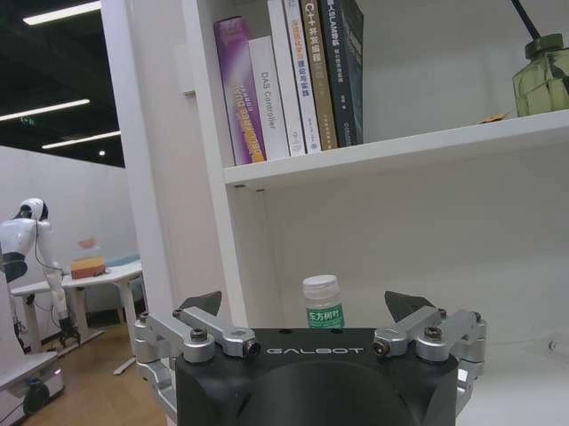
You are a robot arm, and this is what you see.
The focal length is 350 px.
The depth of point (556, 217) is 58.8 centimetres.
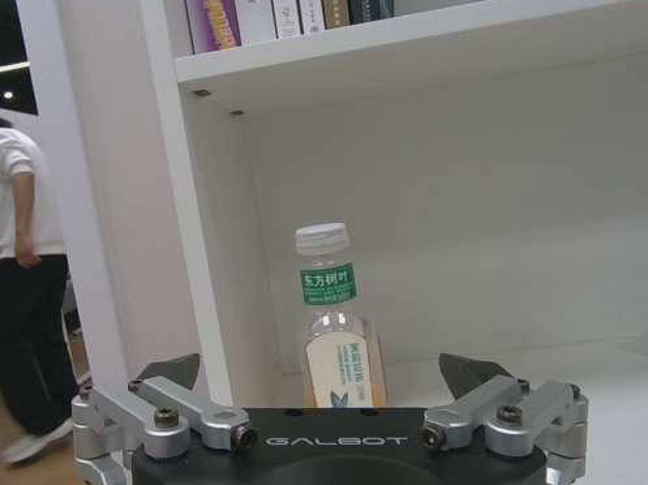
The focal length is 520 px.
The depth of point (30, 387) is 204.0 centimetres.
